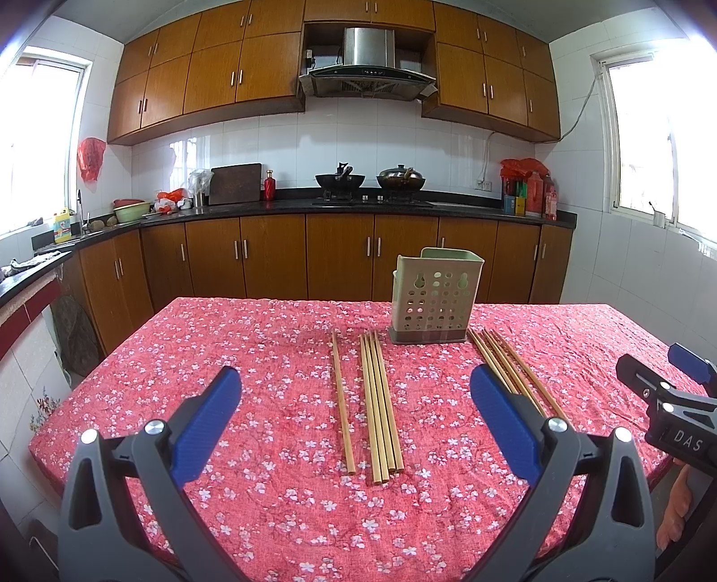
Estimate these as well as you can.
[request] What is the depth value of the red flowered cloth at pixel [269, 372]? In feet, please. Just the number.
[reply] 1.2
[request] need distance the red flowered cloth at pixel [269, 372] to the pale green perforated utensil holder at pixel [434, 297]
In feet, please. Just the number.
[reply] 0.9
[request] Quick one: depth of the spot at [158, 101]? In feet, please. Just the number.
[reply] 4.0
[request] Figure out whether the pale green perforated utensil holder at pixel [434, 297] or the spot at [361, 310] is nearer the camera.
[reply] pale green perforated utensil holder at pixel [434, 297]
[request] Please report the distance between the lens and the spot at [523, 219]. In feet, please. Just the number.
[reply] 5.1
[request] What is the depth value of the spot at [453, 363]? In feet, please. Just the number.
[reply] 1.2
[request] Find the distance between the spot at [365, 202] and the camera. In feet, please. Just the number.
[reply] 5.2
